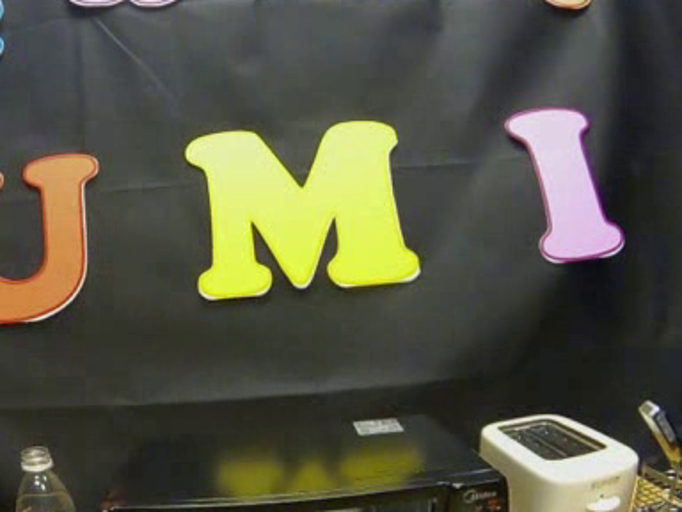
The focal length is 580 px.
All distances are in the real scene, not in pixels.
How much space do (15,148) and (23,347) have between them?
1.213 ft

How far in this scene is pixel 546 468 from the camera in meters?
0.474

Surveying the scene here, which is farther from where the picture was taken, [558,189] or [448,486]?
[558,189]

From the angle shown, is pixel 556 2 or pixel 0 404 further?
pixel 556 2

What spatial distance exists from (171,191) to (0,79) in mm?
388

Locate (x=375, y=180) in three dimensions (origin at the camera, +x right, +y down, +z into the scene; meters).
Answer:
(0.058, -0.132, 0.883)

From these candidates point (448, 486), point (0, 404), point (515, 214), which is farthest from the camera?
point (515, 214)

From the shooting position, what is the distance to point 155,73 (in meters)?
0.852

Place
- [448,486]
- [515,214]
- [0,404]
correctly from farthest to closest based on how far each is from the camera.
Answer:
[515,214] > [0,404] > [448,486]

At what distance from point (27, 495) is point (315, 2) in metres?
0.945

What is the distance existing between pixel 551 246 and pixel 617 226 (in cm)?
14.9

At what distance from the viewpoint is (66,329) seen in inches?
29.85

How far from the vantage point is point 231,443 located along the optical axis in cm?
50.9

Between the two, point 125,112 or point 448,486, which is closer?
point 448,486

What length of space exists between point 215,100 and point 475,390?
2.119 feet

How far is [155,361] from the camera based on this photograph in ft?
2.544

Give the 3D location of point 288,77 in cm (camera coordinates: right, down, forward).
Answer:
(-6.9, -33.2, 89.4)

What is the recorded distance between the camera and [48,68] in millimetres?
820

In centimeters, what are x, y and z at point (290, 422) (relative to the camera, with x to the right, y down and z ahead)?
(-6.6, 27.2, 79.3)

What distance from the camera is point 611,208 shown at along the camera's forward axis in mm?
909

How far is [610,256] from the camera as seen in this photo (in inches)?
35.33

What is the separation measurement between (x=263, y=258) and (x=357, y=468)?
0.469 metres

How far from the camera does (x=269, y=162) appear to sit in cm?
86.1
